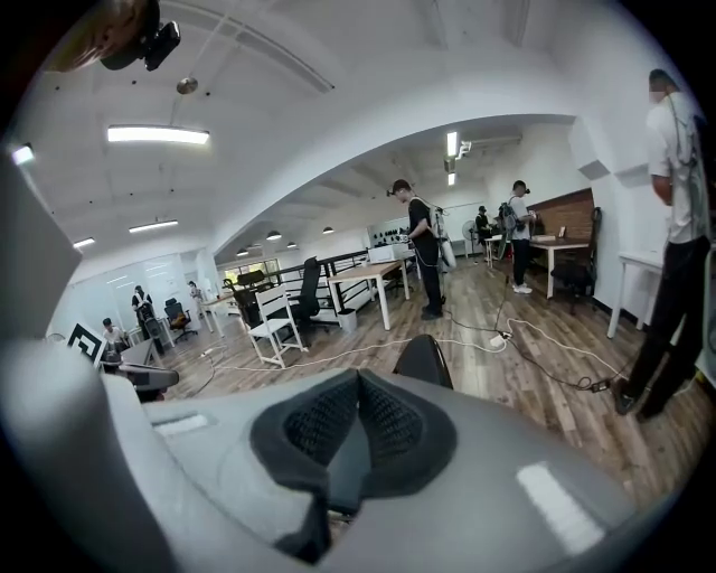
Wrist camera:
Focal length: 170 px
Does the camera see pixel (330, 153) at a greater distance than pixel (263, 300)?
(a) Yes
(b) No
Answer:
(a) Yes
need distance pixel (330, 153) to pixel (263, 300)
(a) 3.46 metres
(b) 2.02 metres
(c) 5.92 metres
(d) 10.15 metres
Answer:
(b) 2.02 metres
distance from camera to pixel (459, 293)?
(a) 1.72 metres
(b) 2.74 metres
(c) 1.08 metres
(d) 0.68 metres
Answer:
(b) 2.74 metres
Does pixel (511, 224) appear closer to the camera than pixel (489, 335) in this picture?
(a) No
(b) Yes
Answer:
(a) No
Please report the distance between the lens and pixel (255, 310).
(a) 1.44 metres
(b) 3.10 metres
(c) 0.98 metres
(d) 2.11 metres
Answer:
(d) 2.11 metres
